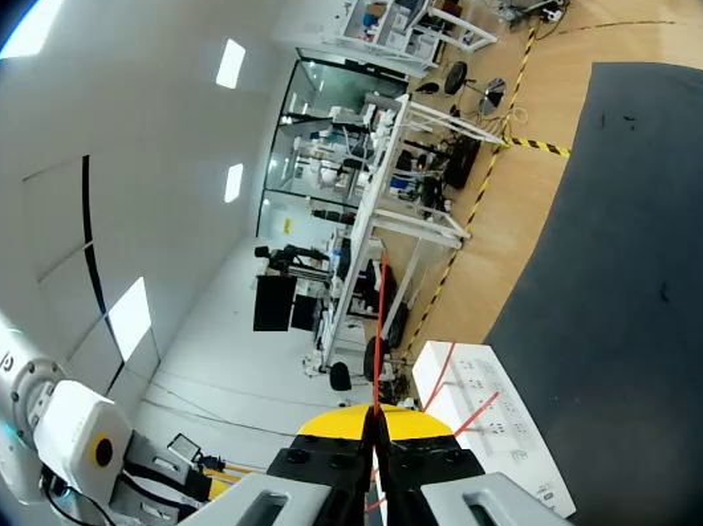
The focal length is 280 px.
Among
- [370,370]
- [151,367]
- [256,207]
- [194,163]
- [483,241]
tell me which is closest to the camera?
[483,241]

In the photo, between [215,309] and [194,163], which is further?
[215,309]

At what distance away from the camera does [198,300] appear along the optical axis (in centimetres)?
379.0

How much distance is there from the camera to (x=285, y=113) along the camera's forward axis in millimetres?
4918

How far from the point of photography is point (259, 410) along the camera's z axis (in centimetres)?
249.5

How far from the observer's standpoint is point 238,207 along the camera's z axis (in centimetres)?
475.6

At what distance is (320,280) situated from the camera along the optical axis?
3.295 metres

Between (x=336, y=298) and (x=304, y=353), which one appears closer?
(x=336, y=298)

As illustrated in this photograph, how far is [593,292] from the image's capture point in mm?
209

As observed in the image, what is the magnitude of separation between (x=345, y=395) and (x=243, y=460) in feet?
4.621

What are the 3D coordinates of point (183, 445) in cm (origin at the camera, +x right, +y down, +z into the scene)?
(-120.4, 121.2, 136.5)

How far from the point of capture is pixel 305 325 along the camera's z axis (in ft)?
8.808

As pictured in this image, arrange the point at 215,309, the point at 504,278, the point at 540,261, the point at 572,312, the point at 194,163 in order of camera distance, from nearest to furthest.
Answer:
1. the point at 572,312
2. the point at 540,261
3. the point at 504,278
4. the point at 194,163
5. the point at 215,309

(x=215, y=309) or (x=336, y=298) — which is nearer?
(x=336, y=298)

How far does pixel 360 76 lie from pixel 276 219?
329.0 centimetres

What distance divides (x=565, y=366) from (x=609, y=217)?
0.170 metres

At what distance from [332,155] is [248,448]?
2.975 m

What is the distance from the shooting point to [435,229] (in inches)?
73.05

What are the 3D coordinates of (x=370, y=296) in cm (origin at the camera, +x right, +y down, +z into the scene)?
(22.3, 38.6, 325.0)

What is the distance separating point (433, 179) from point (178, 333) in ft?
11.688

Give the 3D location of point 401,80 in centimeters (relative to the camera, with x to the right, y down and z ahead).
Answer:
(87.3, -359.9, 456.2)

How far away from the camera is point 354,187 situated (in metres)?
3.441

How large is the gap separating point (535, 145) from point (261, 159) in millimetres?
4928
